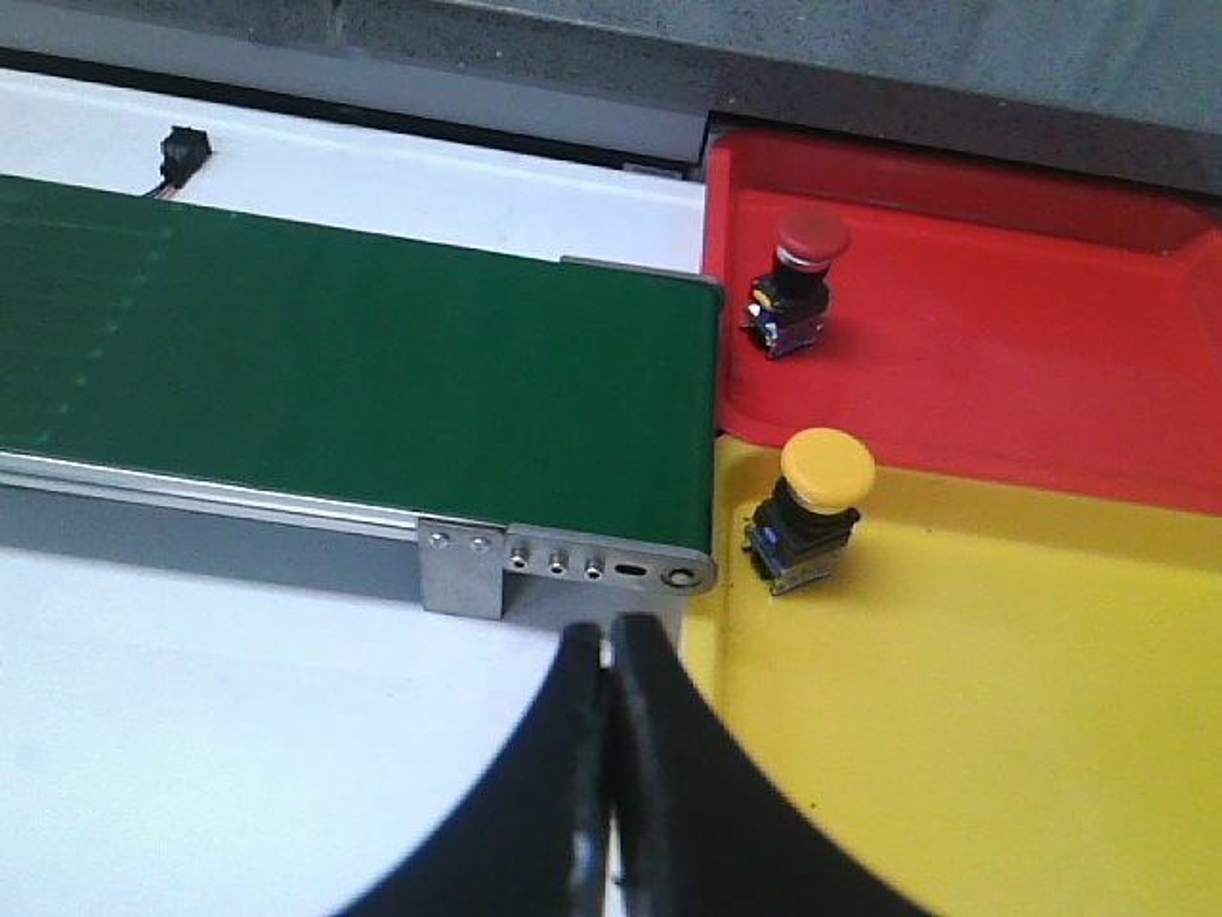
1. Which side of the image would the small red button at (x=812, y=234) move toward on its way to the red tray at (x=1024, y=329), the left or the right?
right
2. If the robot picked up the black plug, which way would it have to carry it in the image to reach the red tray at (x=1024, y=329), down or up?
down
3. Moving the yellow button at (x=825, y=463) toward the black plug: up or down, as seen in the picture?
up
4. I need the yellow button at (x=825, y=463) at the black plug. Do I move it left or right in the picture?
left
